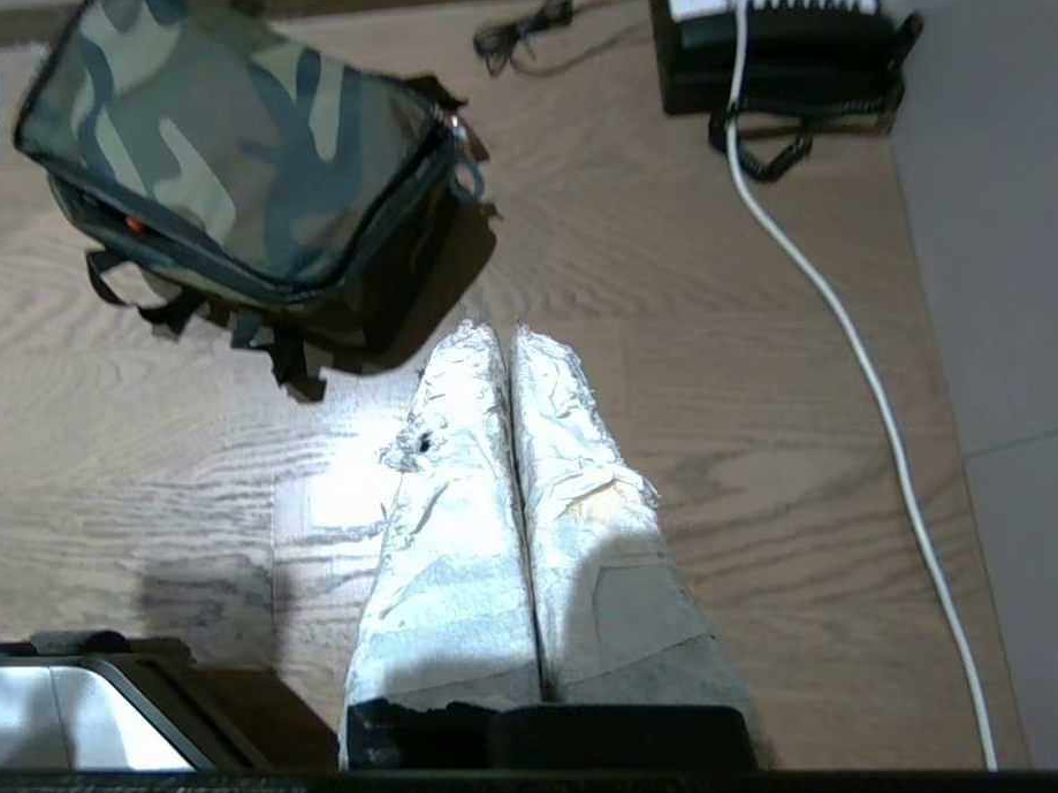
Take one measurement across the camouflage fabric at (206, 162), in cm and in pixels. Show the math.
Actual size: about 18.2 cm
Opposite edges: (172, 238), (268, 28)
Size in pixels = sqrt((268 - 172)^2 + (238 - 28)^2) = 231 px
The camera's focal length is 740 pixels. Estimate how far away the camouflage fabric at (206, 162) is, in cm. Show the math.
Distance from the camera = focal length * actual size / size in pixels = 740 * 18.2 / 231 = 58.3 cm
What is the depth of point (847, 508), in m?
0.64
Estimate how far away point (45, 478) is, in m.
0.70
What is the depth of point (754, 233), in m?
0.70
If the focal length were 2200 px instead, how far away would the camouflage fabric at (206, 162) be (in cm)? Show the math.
Distance from the camera = focal length * actual size / size in pixels = 2200 * 18.2 / 231 = 173.3 cm
